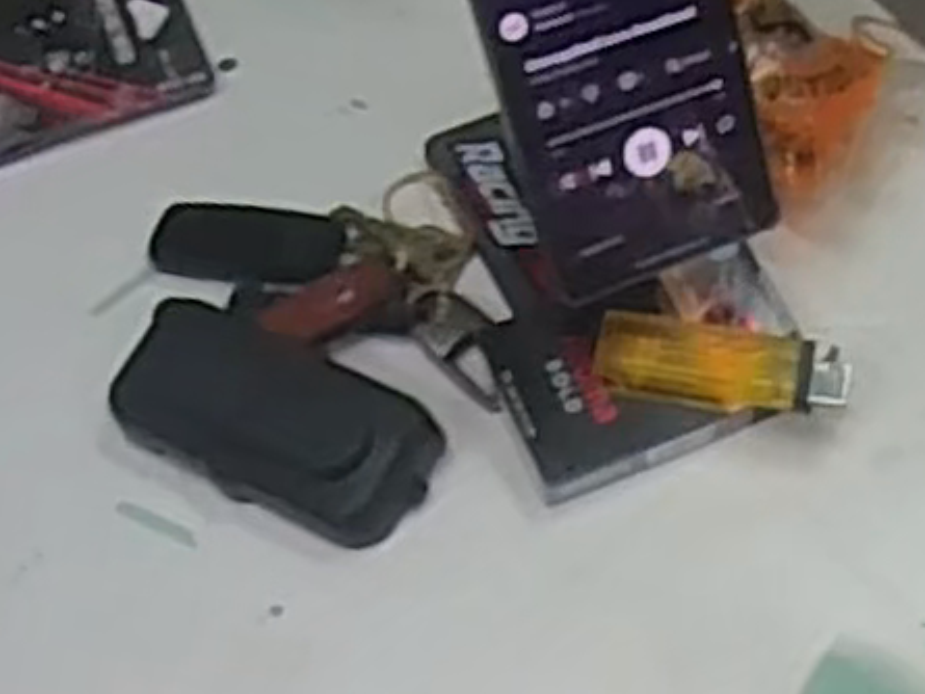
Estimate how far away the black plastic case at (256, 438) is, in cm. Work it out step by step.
Opposite edges: (128, 353), (424, 500)
Real span ≈ 10.5 cm
Span in the image = √((424 - 128)² + (500 - 353)²) = 330 px
Focal length ≈ 1500 px
Distance from the camera = focal length × real span / span in the image = 1500 × 10.5 / 330 = 47.7 cm
